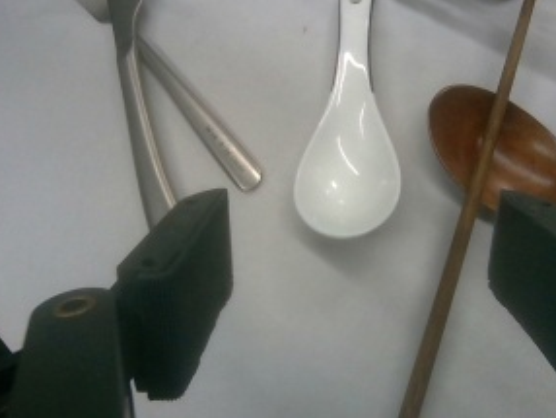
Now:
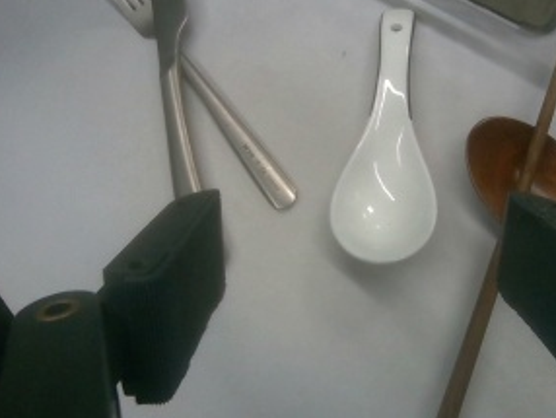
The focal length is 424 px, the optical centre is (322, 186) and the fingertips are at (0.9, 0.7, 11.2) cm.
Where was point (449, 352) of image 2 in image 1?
[418, 321]
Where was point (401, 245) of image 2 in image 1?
[366, 219]
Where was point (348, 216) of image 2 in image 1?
[313, 193]
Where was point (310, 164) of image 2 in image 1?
[274, 143]
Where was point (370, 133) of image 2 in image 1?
[332, 108]
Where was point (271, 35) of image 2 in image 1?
[229, 14]
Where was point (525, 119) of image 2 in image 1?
[486, 86]
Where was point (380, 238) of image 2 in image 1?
[344, 212]
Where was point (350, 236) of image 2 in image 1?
[316, 213]
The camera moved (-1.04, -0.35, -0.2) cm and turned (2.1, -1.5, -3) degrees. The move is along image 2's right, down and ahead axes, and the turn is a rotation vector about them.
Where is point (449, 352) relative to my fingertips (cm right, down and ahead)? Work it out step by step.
In image 1: (418, 321)
Lens distortion: small
Corrected for the turn = (418, 321) rotated by (-2.1, 1.5, 3) degrees = (423, 344)
Disparity in x = 423 - 449 = -26 px
Pixels from centre = 423 - 322 = 101 px
Depth = (focal length * move right - pixels from centre * move ahead) / disparity = (424 * (-1.04) - 101 * (-0.2)) / (-26) = (-440.96 - (-20.2)) / (-26) = -420.76 / (-26) = 16.2 cm
Right of the camera = (x - centre x) * depth / focal length = (449 - 322) * 16.2 / 424 = 4.9 cm
Down from the camera = (y - centre y) * depth / focal length = (352 - 186) * 16.2 / 424 = 6.3 cm
From the fingertips = (right, down, depth) - fingertips = (4.9, 6.3, 16.2) - (0.9, 0.7, 11.2) = (4.0, 5.6, 5.0) cm
Would the fingertips close on that exact spot? no
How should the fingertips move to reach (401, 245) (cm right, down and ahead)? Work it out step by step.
In image 1: (366, 219)
Lens distortion: small
Corrected for the turn = (366, 219) rotated by (-2.1, 1.5, 3) degrees = (375, 237)
Disparity in x = 375 - 401 = -26 px
Pixels from centre = 375 - 322 = 53 px
Depth = (focal length * move right - pixels from centre * move ahead) / disparity = (424 * (-1.04) - 53 * (-0.2)) / (-26) = (-440.96 - (-10.6)) / (-26) = -430.36 / (-26) = 16.6 cm
Right of the camera = (x - centre x) * depth / focal length = (401 - 322) * 16.6 / 424 = 3.1 cm
Down from the camera = (y - centre y) * depth / focal length = (245 - 186) * 16.6 / 424 = 2.3 cm
From the fingertips = (right, down, depth) - fingertips = (3.1, 2.3, 16.6) - (0.9, 0.7, 11.2) = (2.2, 1.6, 5.4) cm
Would the fingertips close on that exact spot? no
